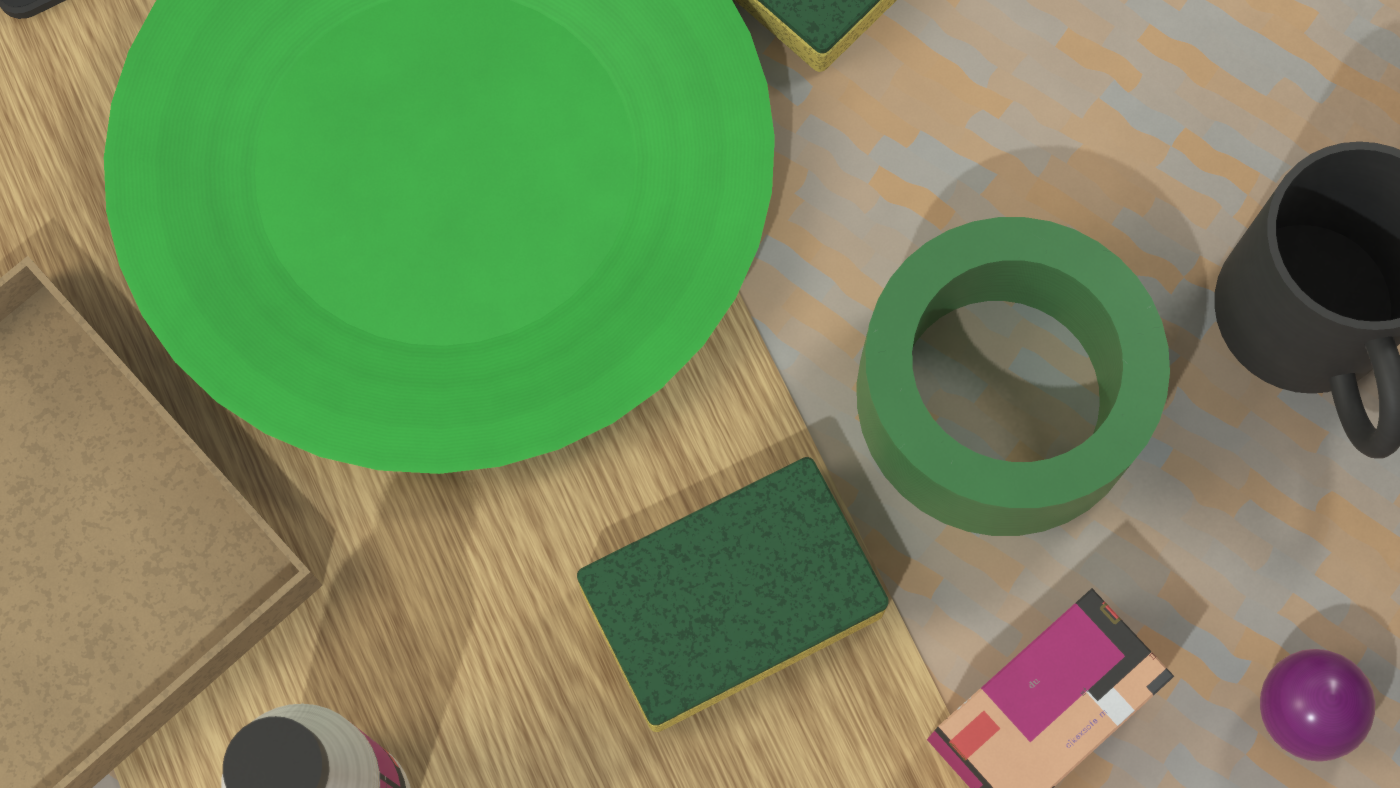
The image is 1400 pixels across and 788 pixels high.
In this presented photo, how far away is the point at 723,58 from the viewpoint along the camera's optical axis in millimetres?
846

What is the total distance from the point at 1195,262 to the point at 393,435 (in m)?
0.315

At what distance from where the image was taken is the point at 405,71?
0.860 meters

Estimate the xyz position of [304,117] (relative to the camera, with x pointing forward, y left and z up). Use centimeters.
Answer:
(85.4, 15.5, 10.9)

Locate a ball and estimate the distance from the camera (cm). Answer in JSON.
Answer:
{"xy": [1317, 705], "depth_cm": 75.8}

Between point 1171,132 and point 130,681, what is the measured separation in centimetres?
45.1

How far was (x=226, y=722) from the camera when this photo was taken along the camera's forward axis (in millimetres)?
795

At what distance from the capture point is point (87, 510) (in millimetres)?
813

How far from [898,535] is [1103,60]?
0.694ft

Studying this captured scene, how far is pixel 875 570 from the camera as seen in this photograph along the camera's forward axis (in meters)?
0.810

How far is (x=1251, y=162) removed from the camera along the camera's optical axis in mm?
854

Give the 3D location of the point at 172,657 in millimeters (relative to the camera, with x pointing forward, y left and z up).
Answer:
(798, 194, -97)

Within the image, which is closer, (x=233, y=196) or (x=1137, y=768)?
(x=1137, y=768)

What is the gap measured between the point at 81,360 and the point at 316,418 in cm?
9.8

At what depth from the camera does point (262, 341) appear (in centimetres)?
82.1

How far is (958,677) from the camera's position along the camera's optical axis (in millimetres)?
800

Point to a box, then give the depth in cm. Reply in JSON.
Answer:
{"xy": [1052, 701], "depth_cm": 75.4}

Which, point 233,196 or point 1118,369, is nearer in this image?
point 1118,369
